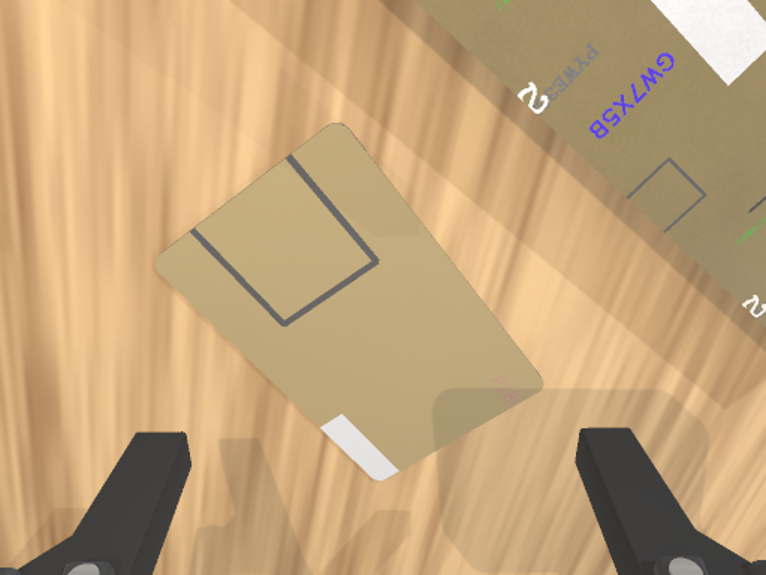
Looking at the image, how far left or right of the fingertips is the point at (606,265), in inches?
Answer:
2.0in to the right.
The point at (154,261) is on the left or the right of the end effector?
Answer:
Left.
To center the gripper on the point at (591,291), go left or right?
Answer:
Right.
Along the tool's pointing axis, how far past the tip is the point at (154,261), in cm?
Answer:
~3.3cm.
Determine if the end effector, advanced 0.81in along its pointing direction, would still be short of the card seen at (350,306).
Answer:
Yes.
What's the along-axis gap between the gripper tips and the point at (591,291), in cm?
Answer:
~3.6cm.
